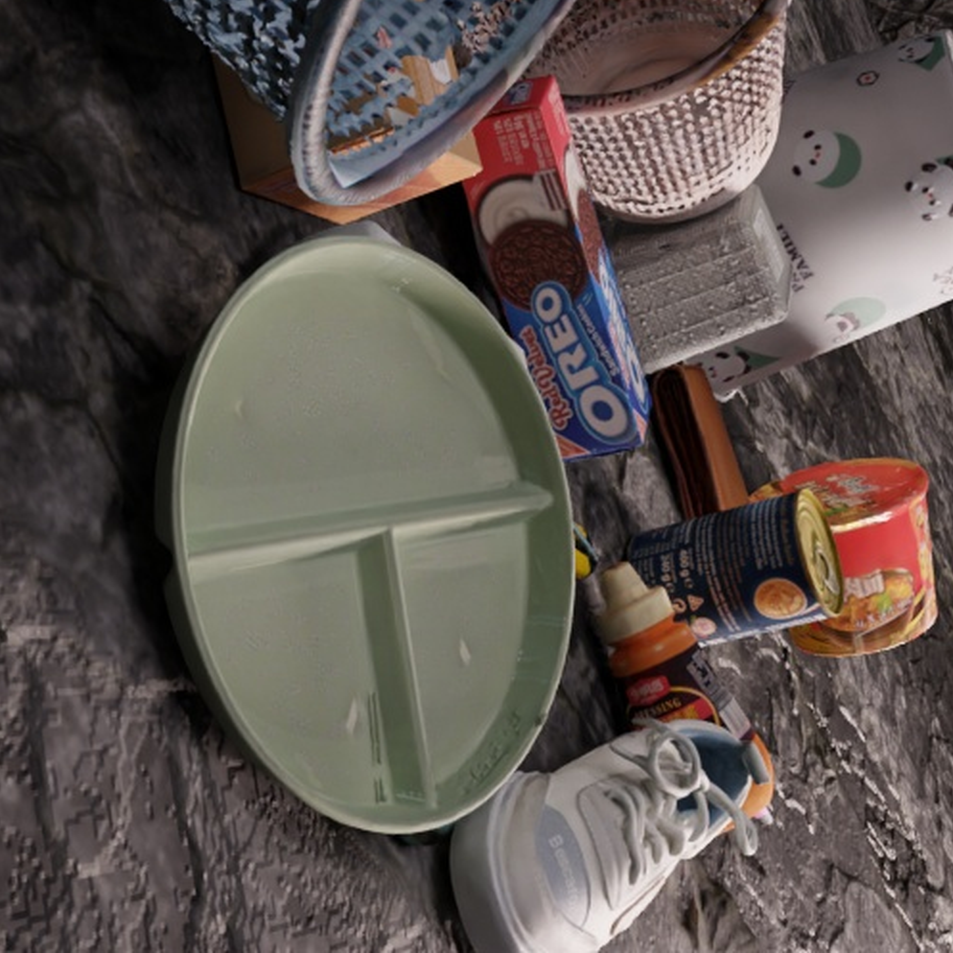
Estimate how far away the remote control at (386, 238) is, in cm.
78.8
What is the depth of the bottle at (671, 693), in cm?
95.3
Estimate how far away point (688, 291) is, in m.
1.114
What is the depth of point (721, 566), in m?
0.997
